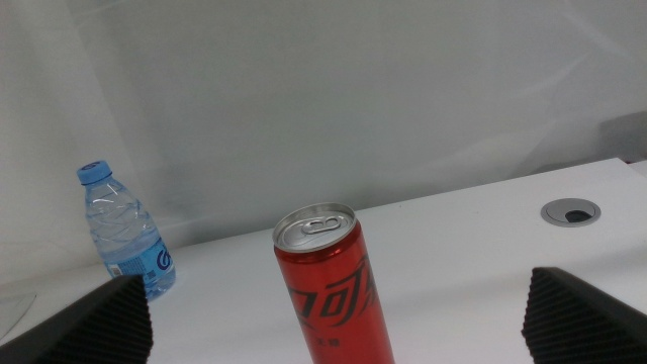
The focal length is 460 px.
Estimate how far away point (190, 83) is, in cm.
55.0
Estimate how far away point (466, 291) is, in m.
0.412
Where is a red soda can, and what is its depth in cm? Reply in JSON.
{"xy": [333, 283], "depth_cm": 26.0}
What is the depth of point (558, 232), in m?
0.460
